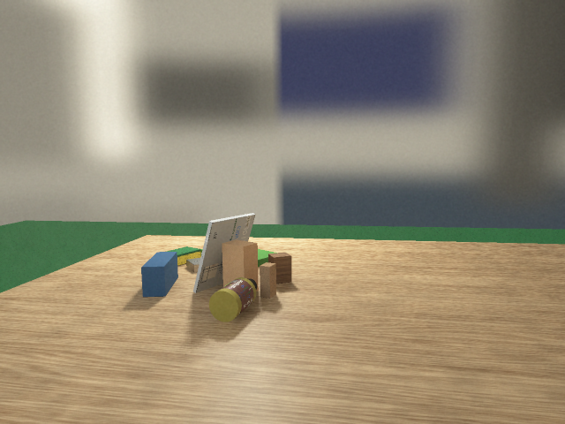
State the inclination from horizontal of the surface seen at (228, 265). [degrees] 90
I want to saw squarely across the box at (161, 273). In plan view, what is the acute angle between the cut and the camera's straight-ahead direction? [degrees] 87
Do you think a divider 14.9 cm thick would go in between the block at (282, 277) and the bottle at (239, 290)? no
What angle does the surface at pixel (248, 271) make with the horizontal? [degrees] 90
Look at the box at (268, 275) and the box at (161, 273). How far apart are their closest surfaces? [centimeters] 19.4
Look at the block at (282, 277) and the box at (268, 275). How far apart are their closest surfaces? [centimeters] 6.0
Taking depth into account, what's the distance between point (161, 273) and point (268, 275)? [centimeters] 22.0
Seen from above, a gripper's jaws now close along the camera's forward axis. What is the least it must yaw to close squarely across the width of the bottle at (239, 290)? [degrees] 72
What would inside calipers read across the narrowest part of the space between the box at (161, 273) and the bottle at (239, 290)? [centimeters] 14.6
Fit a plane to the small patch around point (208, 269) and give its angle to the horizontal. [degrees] 70
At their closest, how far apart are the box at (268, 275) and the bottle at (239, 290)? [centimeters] 1.7
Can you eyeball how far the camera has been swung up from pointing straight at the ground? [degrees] 82
